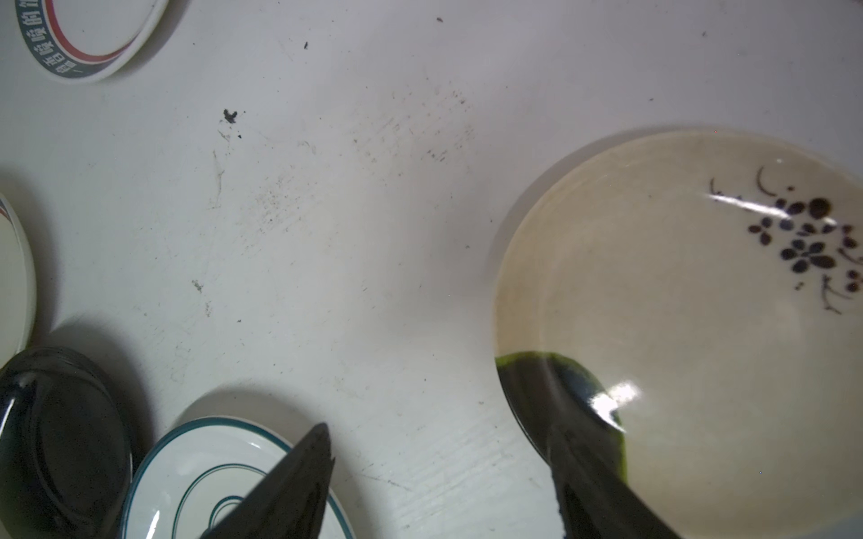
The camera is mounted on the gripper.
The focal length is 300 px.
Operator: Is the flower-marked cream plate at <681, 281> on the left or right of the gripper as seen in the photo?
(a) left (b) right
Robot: (b)
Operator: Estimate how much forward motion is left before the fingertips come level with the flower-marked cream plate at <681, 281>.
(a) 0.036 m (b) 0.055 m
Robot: (b)
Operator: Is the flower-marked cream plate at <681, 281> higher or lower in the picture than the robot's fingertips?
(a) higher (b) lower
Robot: (a)
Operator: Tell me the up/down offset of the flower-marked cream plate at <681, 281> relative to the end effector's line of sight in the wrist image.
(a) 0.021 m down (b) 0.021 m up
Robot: (b)
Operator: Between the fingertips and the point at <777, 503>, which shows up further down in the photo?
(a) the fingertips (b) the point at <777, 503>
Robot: (b)
